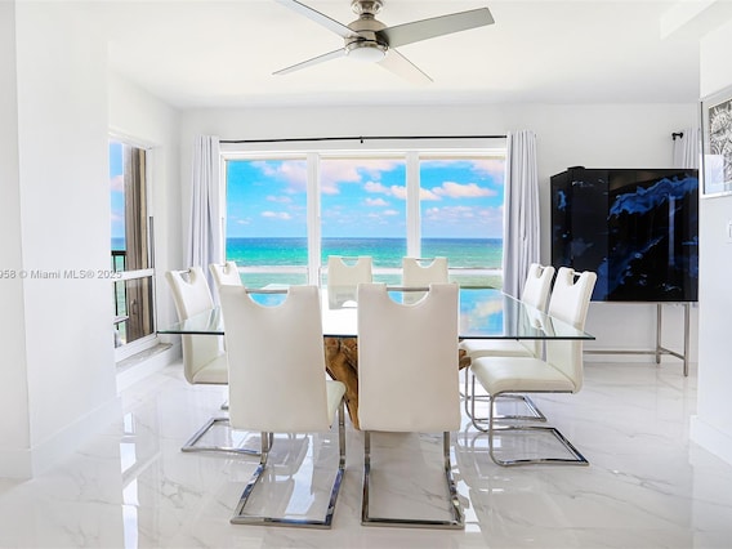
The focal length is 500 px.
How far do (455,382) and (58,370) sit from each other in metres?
2.08

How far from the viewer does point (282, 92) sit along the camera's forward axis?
13.8 ft

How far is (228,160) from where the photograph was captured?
4.97 meters

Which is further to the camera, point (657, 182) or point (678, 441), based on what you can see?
point (657, 182)

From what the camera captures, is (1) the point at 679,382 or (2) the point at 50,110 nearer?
(2) the point at 50,110

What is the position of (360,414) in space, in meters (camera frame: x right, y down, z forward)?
(-0.02, 0.59, 2.11)

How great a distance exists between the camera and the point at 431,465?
2.53 m

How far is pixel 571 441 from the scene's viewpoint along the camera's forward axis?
285 cm

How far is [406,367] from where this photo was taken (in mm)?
2038

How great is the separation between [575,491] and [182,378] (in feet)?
10.2

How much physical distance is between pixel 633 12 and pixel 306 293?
2381mm

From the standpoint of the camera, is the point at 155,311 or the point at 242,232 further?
the point at 242,232

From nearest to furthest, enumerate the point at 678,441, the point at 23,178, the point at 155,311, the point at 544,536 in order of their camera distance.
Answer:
the point at 544,536 < the point at 23,178 < the point at 678,441 < the point at 155,311

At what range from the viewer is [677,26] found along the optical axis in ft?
8.81

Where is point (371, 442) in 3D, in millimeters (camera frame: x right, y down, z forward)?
(33, 939, 2807)

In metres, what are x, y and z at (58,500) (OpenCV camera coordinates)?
(-1.34, 0.99, 2.20)

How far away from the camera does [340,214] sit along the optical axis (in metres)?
10.6

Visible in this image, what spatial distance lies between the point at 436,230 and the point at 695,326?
511cm

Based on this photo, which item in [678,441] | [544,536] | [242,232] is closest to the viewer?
[544,536]

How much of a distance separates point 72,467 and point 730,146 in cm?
370

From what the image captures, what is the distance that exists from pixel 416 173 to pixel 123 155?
2571 mm

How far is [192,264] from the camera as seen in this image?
464 centimetres

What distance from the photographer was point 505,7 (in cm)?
265
